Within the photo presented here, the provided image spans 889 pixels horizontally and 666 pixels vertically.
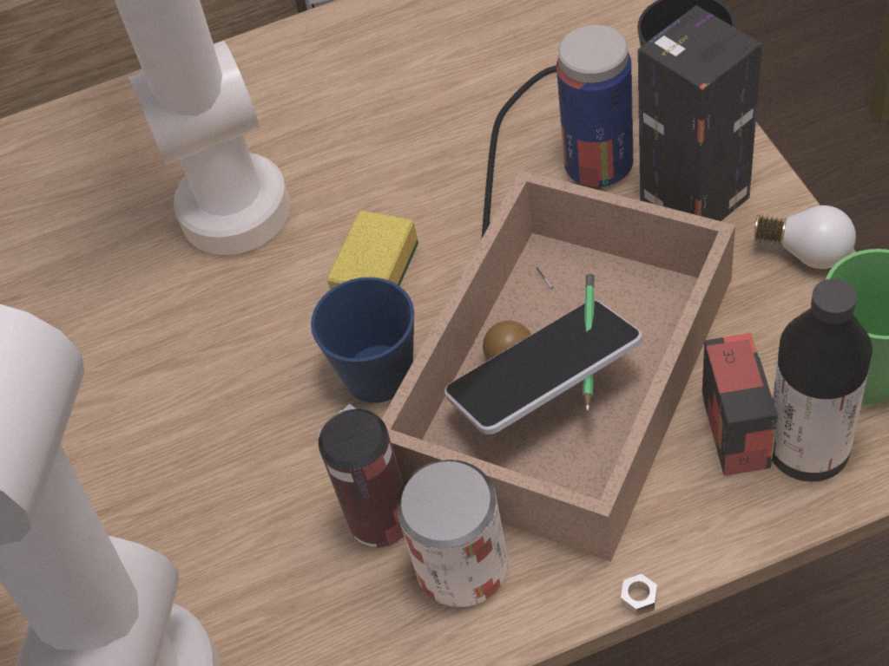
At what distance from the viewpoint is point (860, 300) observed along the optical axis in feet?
3.716

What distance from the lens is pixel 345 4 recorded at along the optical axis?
1.518m

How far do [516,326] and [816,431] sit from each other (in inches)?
10.63

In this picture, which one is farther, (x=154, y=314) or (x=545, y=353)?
(x=154, y=314)

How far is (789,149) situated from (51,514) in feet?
5.955

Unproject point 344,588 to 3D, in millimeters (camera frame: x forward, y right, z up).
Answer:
(1102, -80, -205)

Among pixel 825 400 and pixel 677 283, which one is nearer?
pixel 825 400

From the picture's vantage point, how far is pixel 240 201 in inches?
51.20

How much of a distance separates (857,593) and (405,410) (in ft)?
3.312

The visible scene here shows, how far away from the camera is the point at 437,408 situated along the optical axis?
1.186 meters

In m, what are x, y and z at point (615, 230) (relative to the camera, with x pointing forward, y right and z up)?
(1.232, 0.153, 0.092)

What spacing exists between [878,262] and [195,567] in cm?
60.6

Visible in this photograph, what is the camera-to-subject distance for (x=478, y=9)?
4.875 feet

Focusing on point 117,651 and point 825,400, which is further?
point 825,400

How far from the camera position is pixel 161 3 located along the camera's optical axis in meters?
1.053

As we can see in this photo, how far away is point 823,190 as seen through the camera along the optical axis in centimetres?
229.8

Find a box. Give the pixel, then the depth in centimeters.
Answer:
(738,404), 106.1 centimeters

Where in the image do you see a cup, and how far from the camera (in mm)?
(366, 332), 1222 mm

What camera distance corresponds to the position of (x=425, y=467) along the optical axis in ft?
3.380
